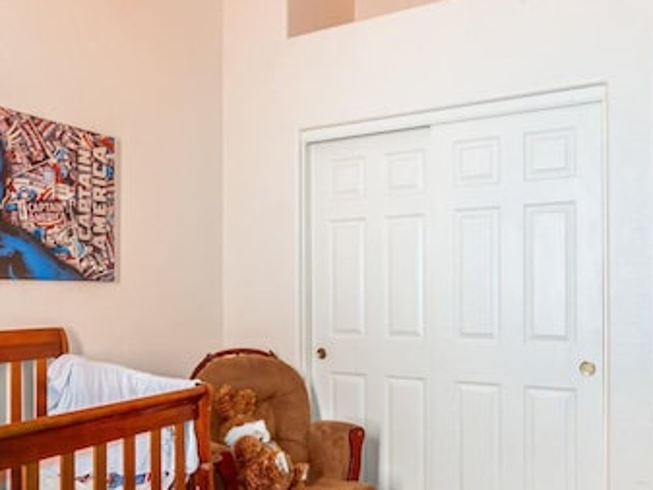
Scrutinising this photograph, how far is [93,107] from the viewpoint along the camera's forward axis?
2.76 m

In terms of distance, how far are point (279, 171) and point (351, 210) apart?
465 millimetres

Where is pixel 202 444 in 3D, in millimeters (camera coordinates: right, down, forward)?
(-400, 660, 1939)

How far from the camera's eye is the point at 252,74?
334 centimetres

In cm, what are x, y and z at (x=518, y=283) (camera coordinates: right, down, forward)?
(83, 17, 245)

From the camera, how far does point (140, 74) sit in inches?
117

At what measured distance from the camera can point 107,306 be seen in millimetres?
2750

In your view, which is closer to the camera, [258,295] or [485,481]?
[485,481]

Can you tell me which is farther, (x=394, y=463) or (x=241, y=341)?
(x=241, y=341)

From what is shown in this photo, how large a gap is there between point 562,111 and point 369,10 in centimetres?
185

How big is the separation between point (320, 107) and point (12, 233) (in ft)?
4.87

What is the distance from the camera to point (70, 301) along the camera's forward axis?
2598mm

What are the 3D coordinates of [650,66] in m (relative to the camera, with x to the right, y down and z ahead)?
(1.24, -0.68, 2.18)

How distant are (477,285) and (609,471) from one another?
0.94 metres

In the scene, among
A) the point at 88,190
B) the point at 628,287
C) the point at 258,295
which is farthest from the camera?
the point at 258,295

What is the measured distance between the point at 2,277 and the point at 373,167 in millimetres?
1635

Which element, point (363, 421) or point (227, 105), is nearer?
point (363, 421)

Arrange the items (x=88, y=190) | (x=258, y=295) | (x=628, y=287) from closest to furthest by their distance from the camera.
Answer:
(x=628, y=287) → (x=88, y=190) → (x=258, y=295)

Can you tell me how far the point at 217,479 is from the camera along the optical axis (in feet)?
7.46

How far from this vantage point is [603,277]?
2219mm

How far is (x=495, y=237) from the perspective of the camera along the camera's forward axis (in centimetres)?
253

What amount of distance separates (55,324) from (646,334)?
2.36m

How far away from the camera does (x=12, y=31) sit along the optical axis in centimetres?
249
